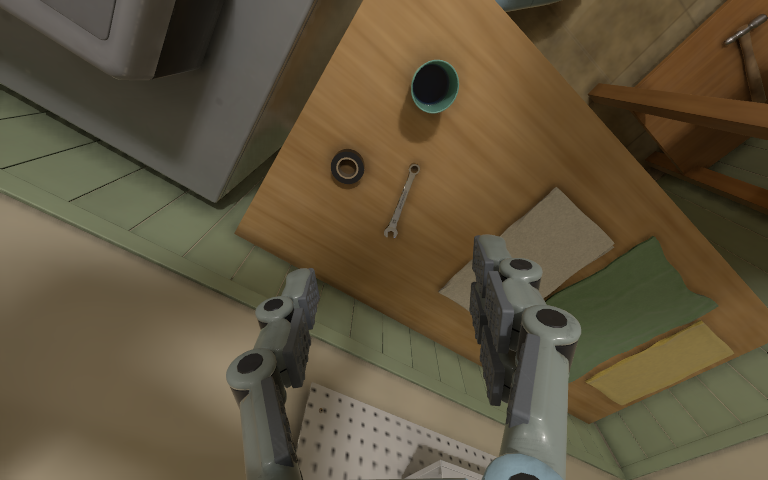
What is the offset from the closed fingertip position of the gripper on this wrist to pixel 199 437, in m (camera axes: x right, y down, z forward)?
(-0.238, 0.227, 0.226)

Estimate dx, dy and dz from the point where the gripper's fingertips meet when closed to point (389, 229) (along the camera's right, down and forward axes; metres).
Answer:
(0.007, -0.045, 0.485)

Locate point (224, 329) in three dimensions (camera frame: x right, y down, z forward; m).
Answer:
(-0.265, 0.149, 0.486)

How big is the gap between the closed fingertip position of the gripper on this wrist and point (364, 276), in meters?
0.568

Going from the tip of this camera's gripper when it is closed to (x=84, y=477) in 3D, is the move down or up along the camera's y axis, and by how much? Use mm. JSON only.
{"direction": "down", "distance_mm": 216}

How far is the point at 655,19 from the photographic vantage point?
112.6cm

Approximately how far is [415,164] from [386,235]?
0.167m

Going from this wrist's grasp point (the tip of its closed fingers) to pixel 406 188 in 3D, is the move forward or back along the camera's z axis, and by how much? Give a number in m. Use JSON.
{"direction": "forward", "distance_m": 0.434}

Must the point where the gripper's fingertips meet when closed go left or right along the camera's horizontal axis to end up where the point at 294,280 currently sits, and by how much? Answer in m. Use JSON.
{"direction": "left", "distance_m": 0.046}

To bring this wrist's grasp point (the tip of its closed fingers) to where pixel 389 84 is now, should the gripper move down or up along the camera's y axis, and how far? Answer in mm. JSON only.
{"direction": "up", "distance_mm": 282}

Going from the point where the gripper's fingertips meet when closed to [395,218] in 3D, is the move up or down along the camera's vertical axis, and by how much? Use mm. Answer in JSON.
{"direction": "up", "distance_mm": 68}

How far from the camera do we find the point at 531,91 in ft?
1.614

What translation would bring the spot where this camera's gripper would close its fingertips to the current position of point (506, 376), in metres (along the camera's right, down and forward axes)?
(0.038, 0.026, -0.041)

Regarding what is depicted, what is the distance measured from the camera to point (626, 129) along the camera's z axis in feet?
4.398

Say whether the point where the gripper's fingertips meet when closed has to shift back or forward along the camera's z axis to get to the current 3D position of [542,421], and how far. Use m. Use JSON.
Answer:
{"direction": "back", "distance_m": 0.085}

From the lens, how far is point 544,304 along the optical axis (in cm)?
9.6

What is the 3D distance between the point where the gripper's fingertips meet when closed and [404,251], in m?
0.524

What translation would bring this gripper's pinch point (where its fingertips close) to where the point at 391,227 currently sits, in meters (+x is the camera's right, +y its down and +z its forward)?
(0.011, -0.049, 0.482)
